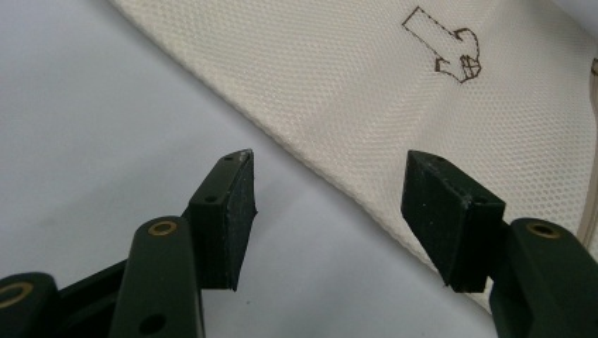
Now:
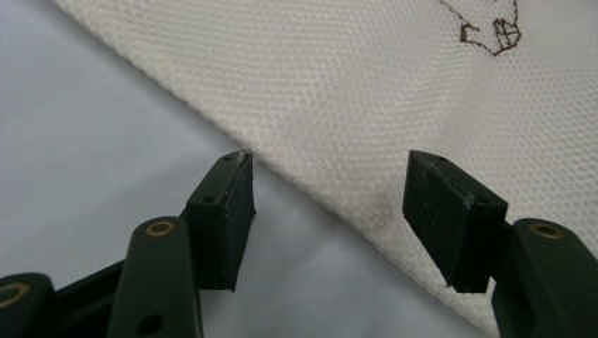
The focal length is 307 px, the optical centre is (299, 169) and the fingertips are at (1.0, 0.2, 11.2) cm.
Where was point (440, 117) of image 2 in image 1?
[420, 126]
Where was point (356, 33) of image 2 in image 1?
[357, 59]
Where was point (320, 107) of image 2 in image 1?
[331, 114]
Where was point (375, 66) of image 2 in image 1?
[371, 86]
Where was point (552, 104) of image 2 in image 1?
[503, 122]
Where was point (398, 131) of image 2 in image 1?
[388, 134]
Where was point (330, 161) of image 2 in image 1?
[339, 153]
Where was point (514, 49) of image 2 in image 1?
[475, 79]
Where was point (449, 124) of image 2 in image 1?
[426, 132]
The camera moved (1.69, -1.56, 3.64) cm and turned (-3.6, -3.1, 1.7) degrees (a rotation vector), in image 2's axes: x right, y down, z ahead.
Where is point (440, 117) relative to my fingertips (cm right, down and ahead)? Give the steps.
In image 1: (420, 126)
Lens distortion: small
With the camera's turn undone = (420, 126) rotated by (3.6, 3.1, -1.7) degrees = (439, 101)
Parallax in y = 101 - 117 = -16 px
Pixels from centre = 101 - 169 = -68 px
Depth = (focal length * move down - pixels from centre * move ahead) / parallax = (307 * (-1.56) - (-68) * 3.64) / (-16) = (-478.92 - (-247.52)) / (-16) = -231.4 / (-16) = 14.5 cm
Right of the camera = (x - centre x) * depth / focal length = (440 - 299) * 14.5 / 307 = 6.7 cm
Down from the camera = (y - centre y) * depth / focal length = (117 - 169) * 14.5 / 307 = -2.5 cm
Offset = (right, down, depth) - fingertips = (6.7, -2.5, 14.5) - (1.0, 0.2, 11.2) = (5.7, -2.7, 3.3) cm
Would closing now pinch that exact spot? no
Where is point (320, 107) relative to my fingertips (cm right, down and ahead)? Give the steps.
In image 1: (331, 114)
Lens distortion: small
With the camera's turn undone = (331, 114) rotated by (3.6, 3.1, -1.7) degrees = (346, 92)
Parallax in x = 346 - 320 = 26 px
Pixels from centre = 346 - 299 = 47 px
Depth = (focal length * move right - pixels from centre * move ahead) / parallax = (307 * 1.69 - 47 * 3.64) / 26 = (518.83 - 171.08) / 26 = 347.75 / 26 = 13.4 cm
Right of the camera = (x - centre x) * depth / focal length = (320 - 299) * 13.4 / 307 = 0.9 cm
Down from the camera = (y - centre y) * depth / focal length = (107 - 169) * 13.4 / 307 = -2.7 cm
Offset = (right, down, depth) - fingertips = (0.9, -2.7, 13.4) - (1.0, 0.2, 11.2) = (-0.1, -2.9, 2.2) cm
Would closing now pinch that exact spot? no
